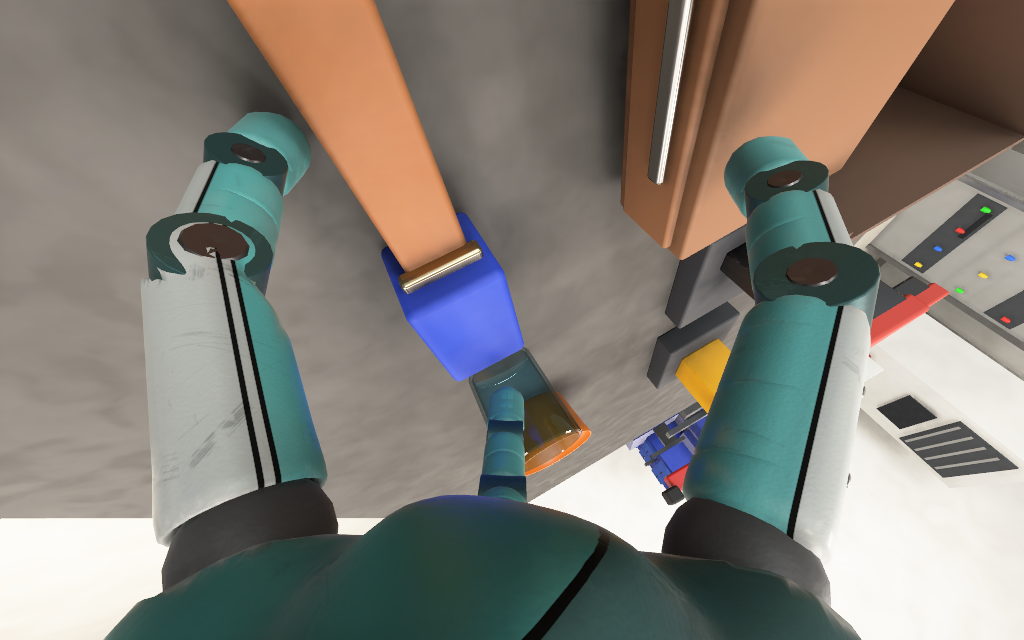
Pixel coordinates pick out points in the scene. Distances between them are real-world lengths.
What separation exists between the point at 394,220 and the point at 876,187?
0.766 ft

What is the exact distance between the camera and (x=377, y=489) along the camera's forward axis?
39.8 cm

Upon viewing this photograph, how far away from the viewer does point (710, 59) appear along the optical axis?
0.335 ft

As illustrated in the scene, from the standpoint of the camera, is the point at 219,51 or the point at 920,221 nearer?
the point at 219,51

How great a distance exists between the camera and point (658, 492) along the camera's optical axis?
13.388 ft

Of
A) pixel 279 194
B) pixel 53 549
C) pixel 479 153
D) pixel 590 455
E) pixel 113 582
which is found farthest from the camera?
pixel 113 582

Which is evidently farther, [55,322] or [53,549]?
[53,549]

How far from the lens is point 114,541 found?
1528mm

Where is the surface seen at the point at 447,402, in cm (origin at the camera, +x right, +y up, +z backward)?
(-5.6, -7.2, -31.4)

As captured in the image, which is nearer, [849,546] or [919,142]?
[919,142]

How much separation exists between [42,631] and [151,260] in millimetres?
3351

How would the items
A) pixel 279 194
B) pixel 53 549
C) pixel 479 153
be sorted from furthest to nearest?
pixel 53 549 > pixel 479 153 > pixel 279 194

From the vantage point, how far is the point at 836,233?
7.2cm

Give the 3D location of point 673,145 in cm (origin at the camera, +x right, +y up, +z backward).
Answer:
(5.9, 6.4, -13.1)

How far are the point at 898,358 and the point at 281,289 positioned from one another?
455.2cm

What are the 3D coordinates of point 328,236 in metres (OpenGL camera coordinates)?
(-0.075, 0.034, -0.148)

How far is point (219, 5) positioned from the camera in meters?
0.089

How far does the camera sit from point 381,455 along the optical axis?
334 mm

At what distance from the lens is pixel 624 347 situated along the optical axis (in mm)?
418

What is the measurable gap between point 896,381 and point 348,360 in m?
4.658

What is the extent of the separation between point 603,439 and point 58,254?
0.858 m

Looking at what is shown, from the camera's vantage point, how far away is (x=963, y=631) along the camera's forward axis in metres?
3.098

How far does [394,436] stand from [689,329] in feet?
1.164
